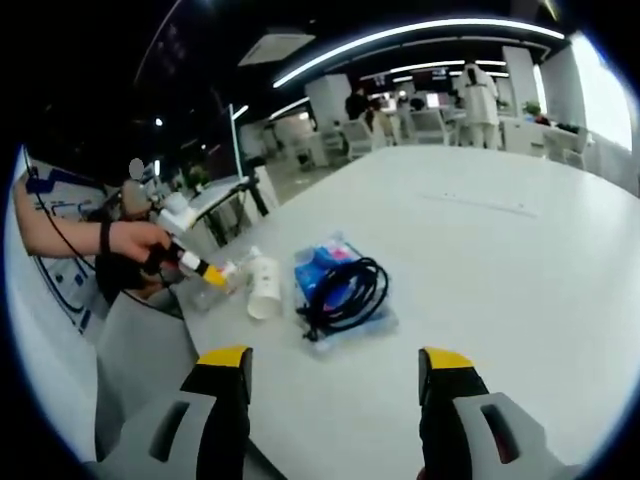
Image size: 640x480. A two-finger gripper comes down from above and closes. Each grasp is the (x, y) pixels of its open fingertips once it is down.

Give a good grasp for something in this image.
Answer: [[247, 292], [287, 280]]

